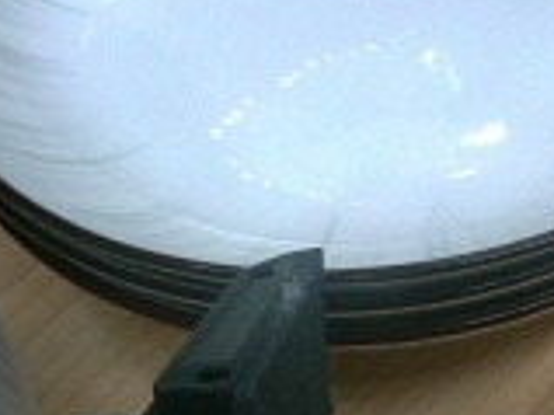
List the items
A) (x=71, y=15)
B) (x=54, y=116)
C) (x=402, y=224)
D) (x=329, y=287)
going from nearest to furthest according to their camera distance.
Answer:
(x=329, y=287) < (x=402, y=224) < (x=54, y=116) < (x=71, y=15)

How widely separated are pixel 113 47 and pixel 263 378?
13.5cm

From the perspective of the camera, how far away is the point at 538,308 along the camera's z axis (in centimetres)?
11.3

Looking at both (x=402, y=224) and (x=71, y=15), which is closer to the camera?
(x=402, y=224)

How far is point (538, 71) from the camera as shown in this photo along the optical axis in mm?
173

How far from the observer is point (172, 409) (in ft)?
0.230

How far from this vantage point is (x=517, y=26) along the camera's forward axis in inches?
7.19

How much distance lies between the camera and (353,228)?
155 millimetres

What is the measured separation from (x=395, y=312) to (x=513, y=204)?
5.2 centimetres

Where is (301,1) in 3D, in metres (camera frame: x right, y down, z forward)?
(0.007, -0.051, 0.201)

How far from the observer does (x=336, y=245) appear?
0.149 meters

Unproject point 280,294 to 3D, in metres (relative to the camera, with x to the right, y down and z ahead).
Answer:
(0.001, 0.010, 0.087)

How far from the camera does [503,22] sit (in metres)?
0.184

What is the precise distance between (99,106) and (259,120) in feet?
0.113

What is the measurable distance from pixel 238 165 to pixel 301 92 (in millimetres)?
25

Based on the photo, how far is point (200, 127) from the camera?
0.180 meters

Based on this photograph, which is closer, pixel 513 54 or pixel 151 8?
pixel 513 54

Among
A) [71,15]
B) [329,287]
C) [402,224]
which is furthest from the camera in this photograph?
[71,15]

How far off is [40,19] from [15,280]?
5.8 centimetres

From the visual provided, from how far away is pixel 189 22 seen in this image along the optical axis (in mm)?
199

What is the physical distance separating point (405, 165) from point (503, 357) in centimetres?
4.7

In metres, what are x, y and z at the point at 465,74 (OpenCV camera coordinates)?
(0.044, -0.031, 0.178)

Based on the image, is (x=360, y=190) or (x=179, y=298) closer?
(x=179, y=298)
